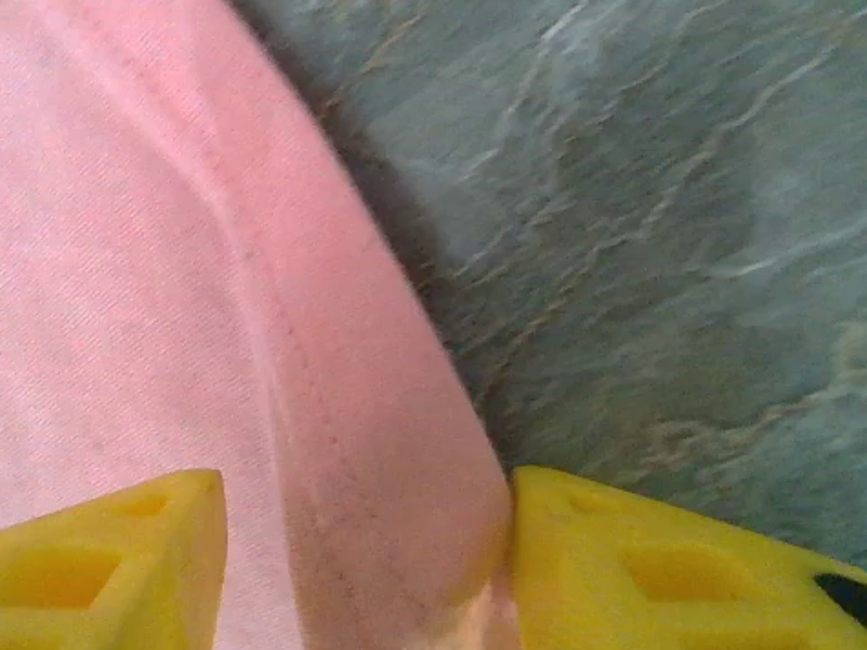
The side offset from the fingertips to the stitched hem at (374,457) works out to 1 millimetre right.
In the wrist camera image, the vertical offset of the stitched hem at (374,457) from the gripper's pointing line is 6 millimetres up.
